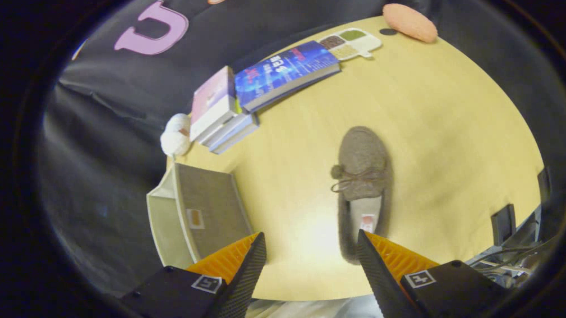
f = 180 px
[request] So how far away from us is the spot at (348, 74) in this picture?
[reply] The z-distance from the camera to the spot at (348, 74) is 38.4 centimetres.
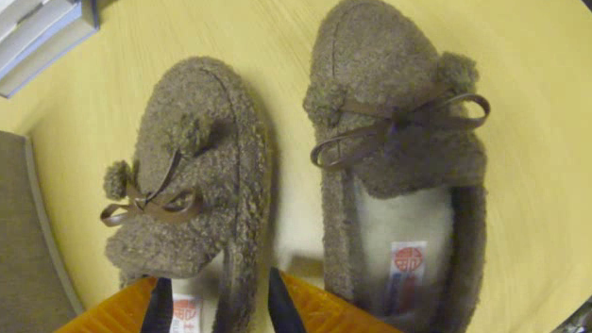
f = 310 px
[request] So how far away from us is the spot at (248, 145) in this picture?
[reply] The z-distance from the camera to the spot at (248, 145) is 14.9 centimetres.
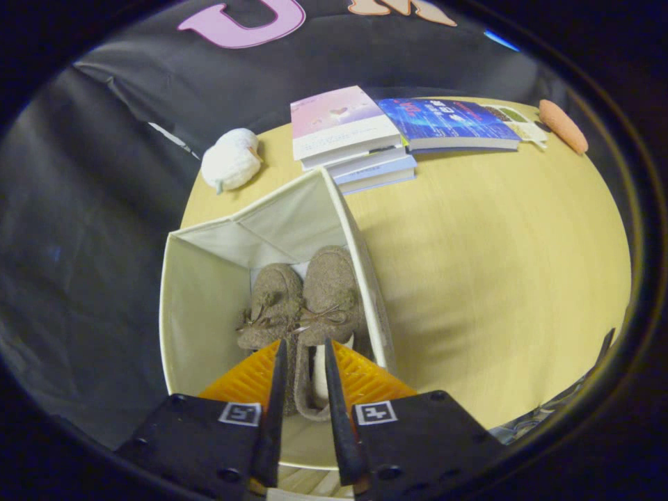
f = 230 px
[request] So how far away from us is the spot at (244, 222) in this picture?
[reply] The z-distance from the camera to the spot at (244, 222) is 20.6 centimetres.
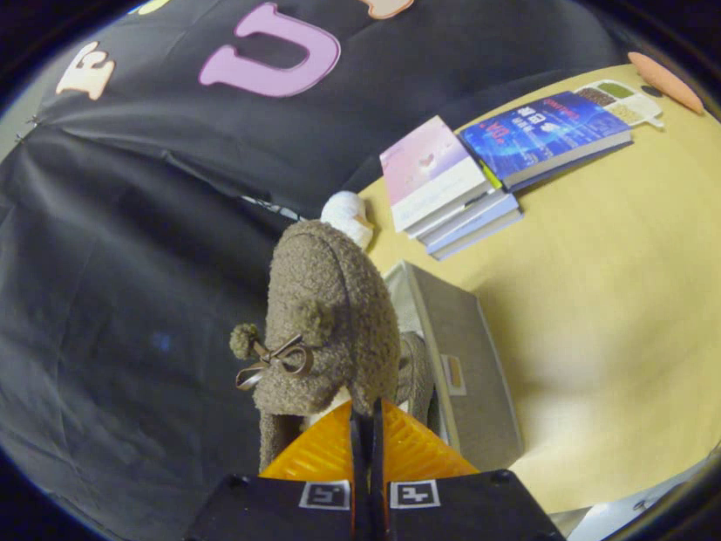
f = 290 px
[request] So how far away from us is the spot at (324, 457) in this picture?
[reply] The z-distance from the camera to the spot at (324, 457) is 8.2 centimetres.
